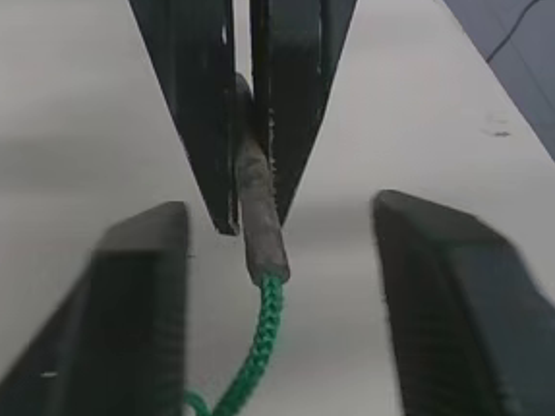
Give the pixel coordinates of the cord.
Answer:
(262,341)

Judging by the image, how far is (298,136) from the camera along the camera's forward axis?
10.4cm

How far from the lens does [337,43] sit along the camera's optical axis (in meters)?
0.103

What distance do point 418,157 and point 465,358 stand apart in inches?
5.51

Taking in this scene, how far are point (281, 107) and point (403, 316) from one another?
0.033m

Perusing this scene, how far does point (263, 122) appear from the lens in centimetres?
10.6

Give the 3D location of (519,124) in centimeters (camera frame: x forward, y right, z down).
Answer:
(21.8, 6.7, -2.4)

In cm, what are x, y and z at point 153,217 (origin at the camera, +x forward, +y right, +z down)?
(8.9, -1.5, 0.1)

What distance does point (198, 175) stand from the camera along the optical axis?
104 millimetres

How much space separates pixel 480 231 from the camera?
0.082 m

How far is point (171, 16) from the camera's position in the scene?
0.102m

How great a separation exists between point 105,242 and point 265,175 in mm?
26

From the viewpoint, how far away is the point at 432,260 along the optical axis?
0.079 metres

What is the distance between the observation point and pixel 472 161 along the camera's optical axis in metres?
0.207
